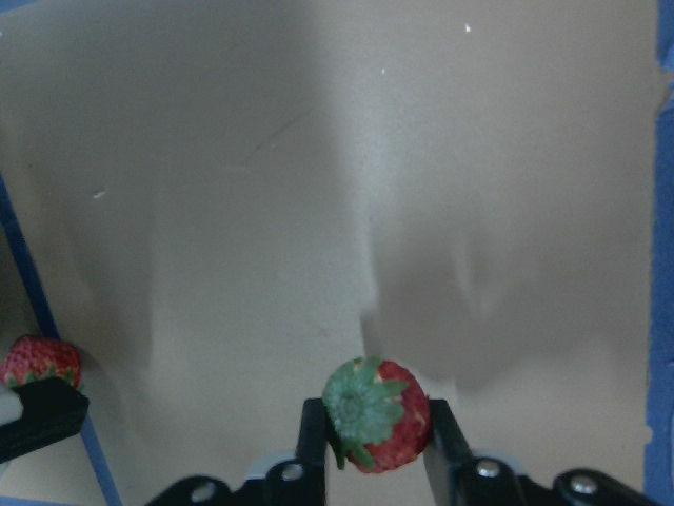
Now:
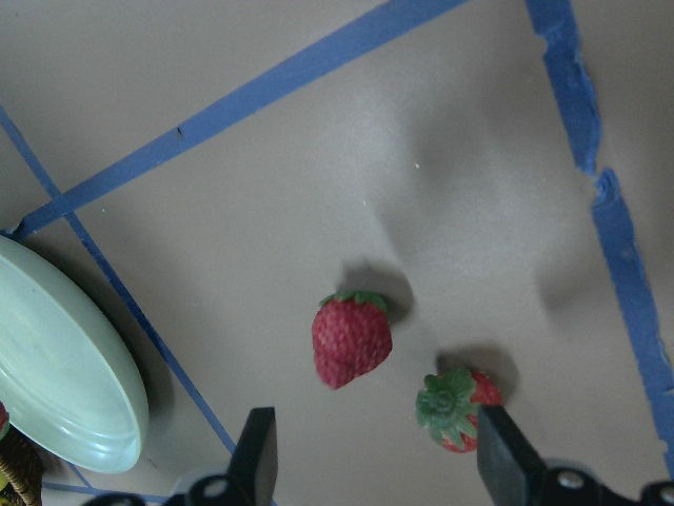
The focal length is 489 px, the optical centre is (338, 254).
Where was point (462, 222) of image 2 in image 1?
[499, 117]
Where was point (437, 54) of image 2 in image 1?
out of view
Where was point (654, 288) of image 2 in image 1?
out of view
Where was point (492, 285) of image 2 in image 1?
[509, 206]
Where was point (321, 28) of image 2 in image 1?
out of view
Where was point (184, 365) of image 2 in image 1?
[50, 287]
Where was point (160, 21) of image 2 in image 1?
out of view
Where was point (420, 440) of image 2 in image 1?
hidden
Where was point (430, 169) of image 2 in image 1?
[480, 38]
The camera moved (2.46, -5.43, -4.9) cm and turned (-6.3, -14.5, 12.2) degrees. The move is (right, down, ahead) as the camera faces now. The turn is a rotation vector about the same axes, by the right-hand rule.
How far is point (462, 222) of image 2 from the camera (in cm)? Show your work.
Same point in image 1: (499, 117)
Lens distortion: small
With the camera's turn undone = (499, 117) rotated by (6.3, 14.5, -12.2) degrees = (616, -16)
Parallax in y = -16 - 222 = -238 px
Pixels from centre = -16 - 254 = -270 px
Depth = (focal length × move down - pixels from centre × move ahead) / parallax = (489 × (-5.43) - (-270) × (-4.9)) / (-238) = (-2655.27 - 1323) / (-238) = -3978.27 / (-238) = 16.7 cm
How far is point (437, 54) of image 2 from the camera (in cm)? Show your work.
Same point in image 1: out of view, so can't triangulate
Estimated depth ≈ 14.3 cm
